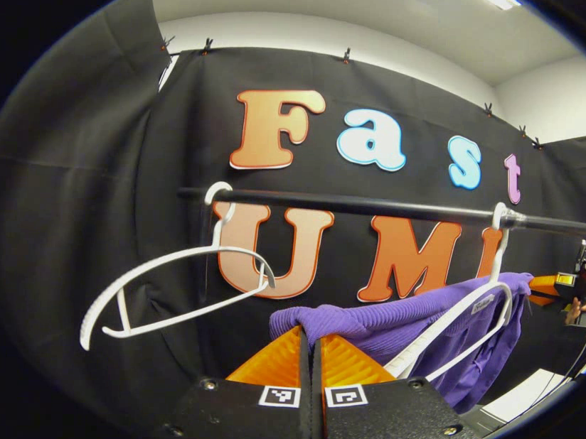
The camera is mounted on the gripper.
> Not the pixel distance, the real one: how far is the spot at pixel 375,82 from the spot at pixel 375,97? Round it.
approximately 9 centimeters
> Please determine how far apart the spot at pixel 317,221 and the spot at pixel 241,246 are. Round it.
approximately 22 centimeters
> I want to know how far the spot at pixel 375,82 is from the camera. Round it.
approximately 66 centimeters
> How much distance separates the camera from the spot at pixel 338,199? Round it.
approximately 22 centimeters
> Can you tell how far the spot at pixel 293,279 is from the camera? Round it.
approximately 61 centimeters
